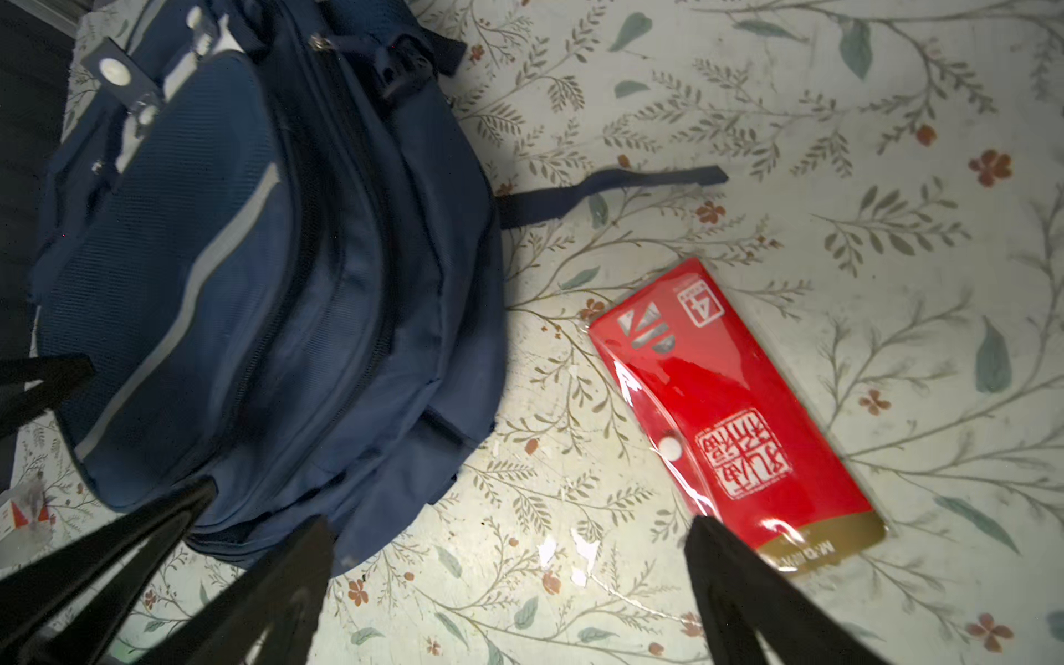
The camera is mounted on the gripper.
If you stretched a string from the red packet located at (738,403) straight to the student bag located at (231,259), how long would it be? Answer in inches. About 10.5 inches apart.
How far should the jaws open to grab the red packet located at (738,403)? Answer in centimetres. I'd say 7.8 centimetres.
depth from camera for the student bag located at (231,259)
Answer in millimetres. Roughly 172 millimetres from the viewpoint.
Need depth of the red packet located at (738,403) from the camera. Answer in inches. Depth: 8.2 inches.
